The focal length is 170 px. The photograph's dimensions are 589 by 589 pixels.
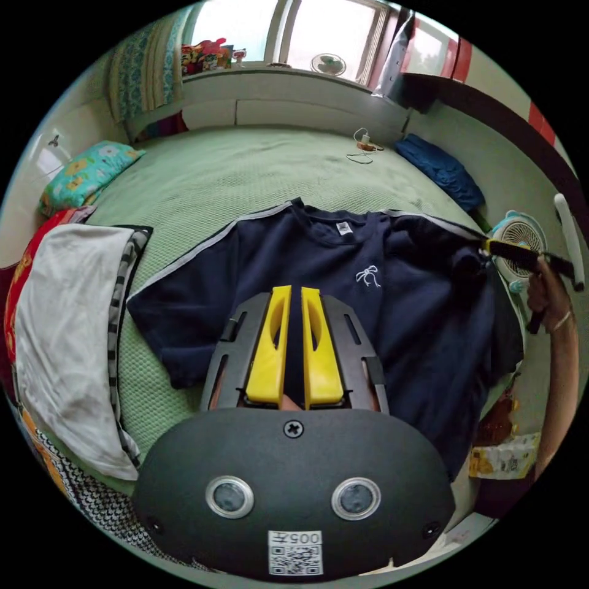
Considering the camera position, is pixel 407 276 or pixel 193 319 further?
pixel 407 276

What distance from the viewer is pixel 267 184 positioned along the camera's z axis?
0.369 meters

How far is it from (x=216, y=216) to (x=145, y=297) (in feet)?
0.650

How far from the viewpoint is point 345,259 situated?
0.281 meters

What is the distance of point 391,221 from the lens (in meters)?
0.313

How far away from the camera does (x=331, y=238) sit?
29.7 centimetres

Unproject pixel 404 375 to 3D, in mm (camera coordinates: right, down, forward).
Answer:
(153, 108, 203)

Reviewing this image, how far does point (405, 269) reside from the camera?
10.93 inches

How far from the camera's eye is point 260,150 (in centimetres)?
51.4

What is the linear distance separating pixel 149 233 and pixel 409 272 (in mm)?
493

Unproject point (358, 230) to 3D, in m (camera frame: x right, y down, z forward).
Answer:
(0.123, -0.135, 0.316)

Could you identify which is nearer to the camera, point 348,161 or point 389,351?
point 389,351

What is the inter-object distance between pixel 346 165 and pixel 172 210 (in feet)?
2.022

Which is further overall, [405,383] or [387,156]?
[387,156]

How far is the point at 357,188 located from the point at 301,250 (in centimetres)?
33.2

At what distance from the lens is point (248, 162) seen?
0.437 m

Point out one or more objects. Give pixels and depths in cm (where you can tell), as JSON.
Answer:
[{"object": "window", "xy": [319, 30]}, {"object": "green bed", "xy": [245, 172], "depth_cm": 39.5}, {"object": "grey-white cloth", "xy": [61, 325]}]

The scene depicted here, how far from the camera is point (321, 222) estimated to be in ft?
1.028
